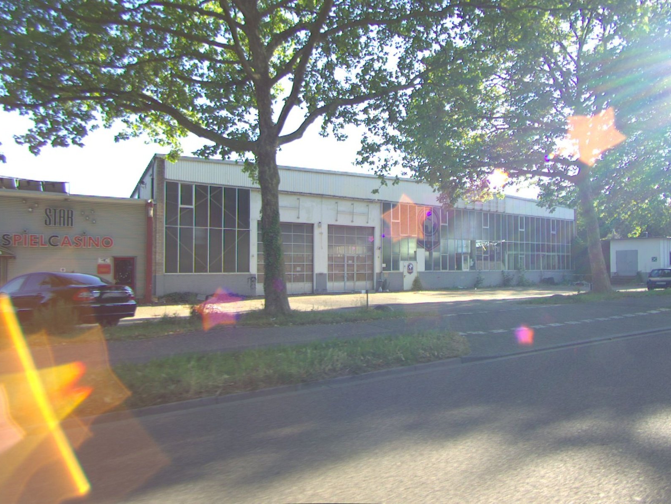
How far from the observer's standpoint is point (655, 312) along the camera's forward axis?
1249 cm

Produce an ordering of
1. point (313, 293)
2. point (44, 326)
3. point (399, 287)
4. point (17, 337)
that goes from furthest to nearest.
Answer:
point (399, 287), point (313, 293), point (44, 326), point (17, 337)

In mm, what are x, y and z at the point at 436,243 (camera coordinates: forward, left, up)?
(33187, -8150, 673)

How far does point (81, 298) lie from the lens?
364 inches

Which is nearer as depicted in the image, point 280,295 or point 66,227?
point 280,295

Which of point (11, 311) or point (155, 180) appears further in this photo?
point (155, 180)

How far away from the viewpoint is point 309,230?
1085 inches

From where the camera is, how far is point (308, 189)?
27230 millimetres

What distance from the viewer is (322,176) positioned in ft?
91.2

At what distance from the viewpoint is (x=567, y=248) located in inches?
1683

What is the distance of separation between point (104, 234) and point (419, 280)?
21.5 m

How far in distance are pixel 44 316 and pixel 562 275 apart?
42.1 m

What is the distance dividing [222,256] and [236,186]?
13.7 feet

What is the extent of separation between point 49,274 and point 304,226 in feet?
46.9

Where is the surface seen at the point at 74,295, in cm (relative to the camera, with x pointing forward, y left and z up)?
(931, 591, -95)

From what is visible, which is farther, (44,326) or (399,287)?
(399,287)

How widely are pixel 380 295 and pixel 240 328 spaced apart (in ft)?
52.7

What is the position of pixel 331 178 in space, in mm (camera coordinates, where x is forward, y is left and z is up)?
(28171, 227, 4823)

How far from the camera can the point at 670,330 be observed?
9831 mm

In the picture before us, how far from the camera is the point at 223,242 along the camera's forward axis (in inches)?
959

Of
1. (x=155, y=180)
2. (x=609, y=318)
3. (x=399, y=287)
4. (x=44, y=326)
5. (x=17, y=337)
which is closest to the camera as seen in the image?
(x=17, y=337)

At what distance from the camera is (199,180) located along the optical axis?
2362 cm

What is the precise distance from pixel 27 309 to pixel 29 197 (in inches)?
577
